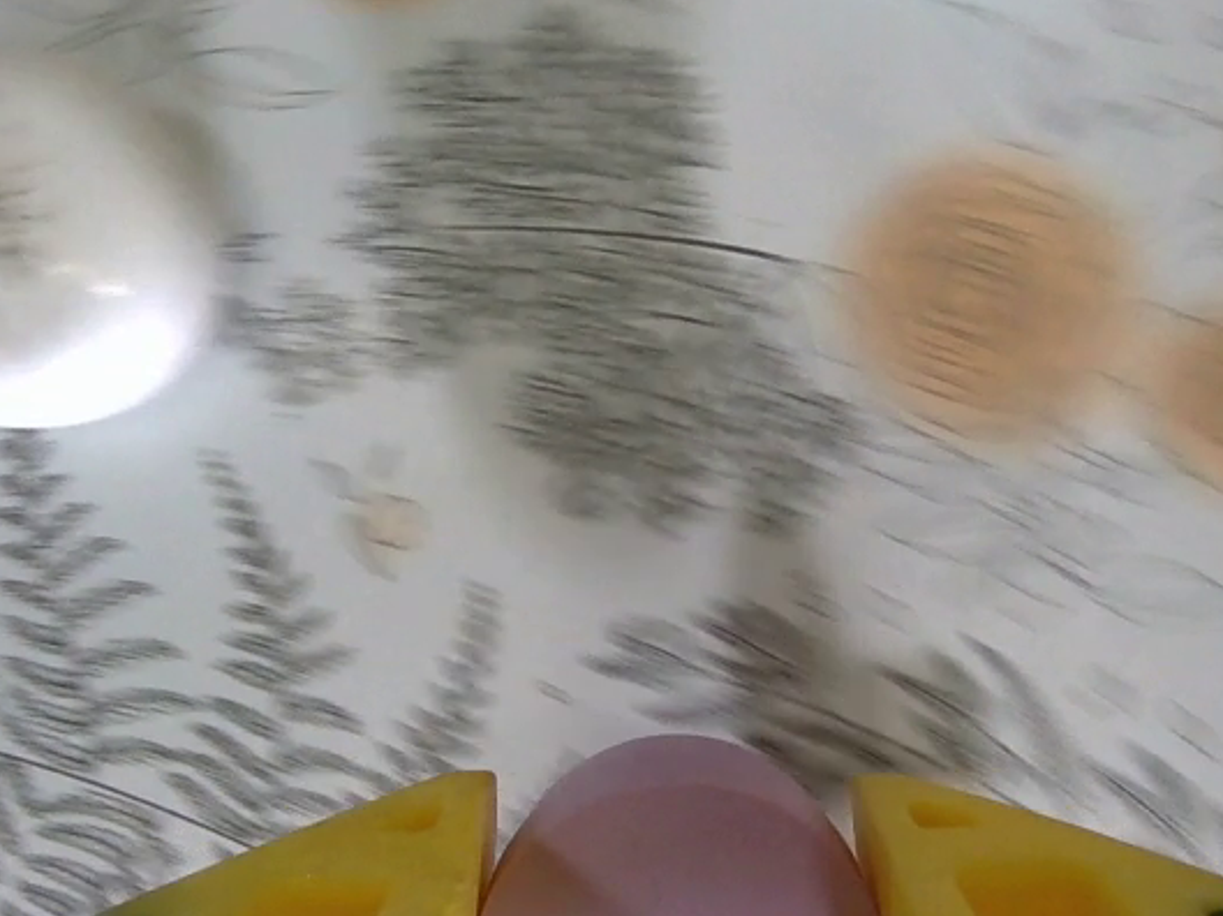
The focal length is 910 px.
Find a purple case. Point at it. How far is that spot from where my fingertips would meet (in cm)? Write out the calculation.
Where the fingertips would meet: at (677, 819), depth ~ 9.3 cm
Purple case: at (671, 894), depth ~ 7.8 cm
Ahead = object depth - fingertip depth = 7.8 - 9.3 = -1.5 cm
Right of the fingertips ~ -0.1 cm
Down from the fingertips ~ 0.1 cm
Distance = sqrt(ahead**2 + right**2 + down**2) = sqrt((-1.5)**2 + (-0.1)**2 + 0.1**2) = 1.5 cm
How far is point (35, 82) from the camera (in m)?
0.111
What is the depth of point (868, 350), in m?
0.131
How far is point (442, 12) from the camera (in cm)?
13.2
